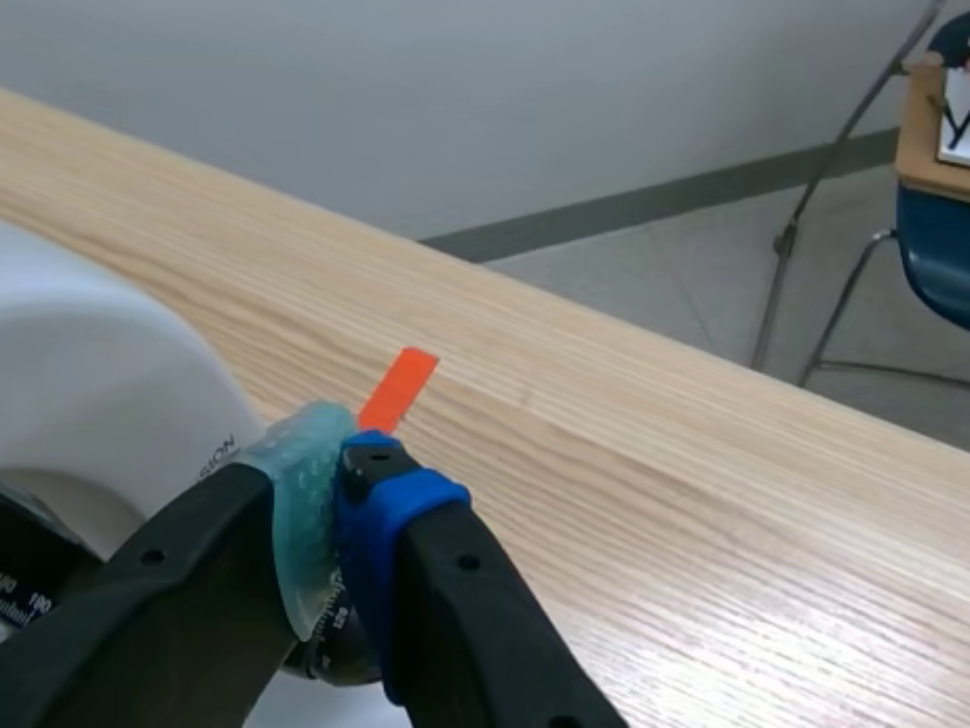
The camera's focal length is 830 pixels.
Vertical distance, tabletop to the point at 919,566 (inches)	0.0
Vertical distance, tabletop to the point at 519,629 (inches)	10.9
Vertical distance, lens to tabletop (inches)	14.0
